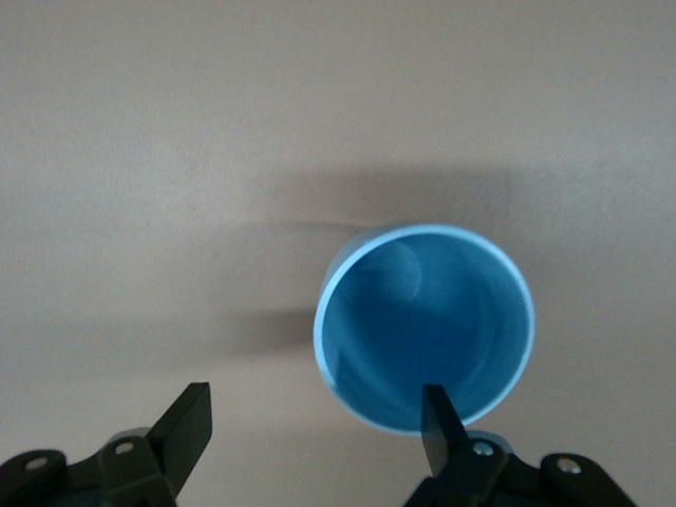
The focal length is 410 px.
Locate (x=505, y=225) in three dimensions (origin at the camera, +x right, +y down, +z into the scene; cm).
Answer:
(9.7, -1.9, 24.1)

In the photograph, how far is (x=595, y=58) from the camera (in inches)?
9.04

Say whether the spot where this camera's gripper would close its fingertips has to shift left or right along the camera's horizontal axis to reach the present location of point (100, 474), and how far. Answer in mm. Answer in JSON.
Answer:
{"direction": "left", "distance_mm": 49}

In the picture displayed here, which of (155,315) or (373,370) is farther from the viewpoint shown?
(155,315)

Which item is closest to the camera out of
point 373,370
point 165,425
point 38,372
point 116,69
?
point 165,425

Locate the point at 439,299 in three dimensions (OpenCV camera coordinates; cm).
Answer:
(5.4, 2.3, 22.3)

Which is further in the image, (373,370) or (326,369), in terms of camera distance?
(373,370)

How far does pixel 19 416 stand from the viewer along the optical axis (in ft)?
0.784

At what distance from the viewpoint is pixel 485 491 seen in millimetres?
93

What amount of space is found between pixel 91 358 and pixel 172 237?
8.7cm

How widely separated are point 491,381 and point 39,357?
24.5 centimetres

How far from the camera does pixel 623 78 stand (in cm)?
23.2

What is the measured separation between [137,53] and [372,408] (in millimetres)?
211

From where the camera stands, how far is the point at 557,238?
0.800 ft

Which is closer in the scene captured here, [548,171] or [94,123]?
[94,123]

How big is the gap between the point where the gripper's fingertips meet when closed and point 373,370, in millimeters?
36

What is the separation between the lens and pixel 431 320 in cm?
22.0

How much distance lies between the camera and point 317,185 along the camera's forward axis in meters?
0.230

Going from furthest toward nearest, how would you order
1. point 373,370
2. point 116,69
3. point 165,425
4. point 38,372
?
point 38,372 → point 116,69 → point 373,370 → point 165,425

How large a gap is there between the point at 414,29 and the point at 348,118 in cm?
6.0

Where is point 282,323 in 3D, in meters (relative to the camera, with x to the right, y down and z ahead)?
(-0.035, 0.039, 0.241)

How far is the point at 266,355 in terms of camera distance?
0.798 feet

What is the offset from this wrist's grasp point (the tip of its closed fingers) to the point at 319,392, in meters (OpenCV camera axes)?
(-0.003, 0.020, 0.085)

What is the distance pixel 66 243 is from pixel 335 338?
0.164 metres

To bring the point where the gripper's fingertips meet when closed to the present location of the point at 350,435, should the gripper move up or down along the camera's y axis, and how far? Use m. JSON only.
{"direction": "down", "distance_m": 0.049}

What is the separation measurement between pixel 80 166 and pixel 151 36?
0.259 feet

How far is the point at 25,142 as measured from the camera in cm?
21.7
